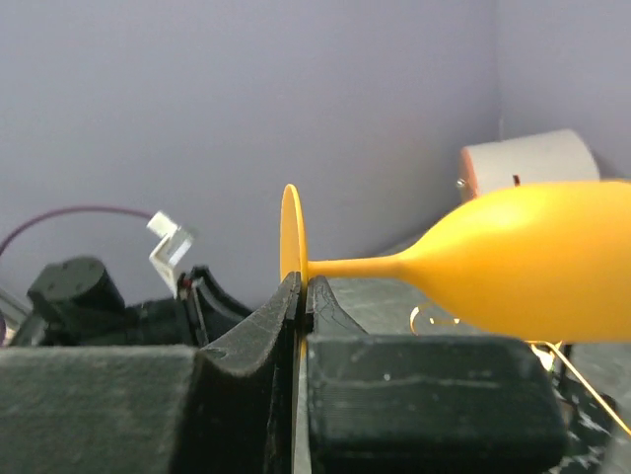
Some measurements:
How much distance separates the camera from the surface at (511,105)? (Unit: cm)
That's 78.9 cm.
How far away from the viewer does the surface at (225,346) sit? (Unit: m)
I'd say 0.081 m.
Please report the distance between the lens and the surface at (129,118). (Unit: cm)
Its depth is about 59.7 cm.
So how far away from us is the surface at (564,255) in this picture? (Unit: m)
0.155 m or so.
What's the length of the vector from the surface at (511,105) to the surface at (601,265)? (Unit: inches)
About 29.4 in, straight-line.
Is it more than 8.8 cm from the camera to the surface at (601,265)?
yep
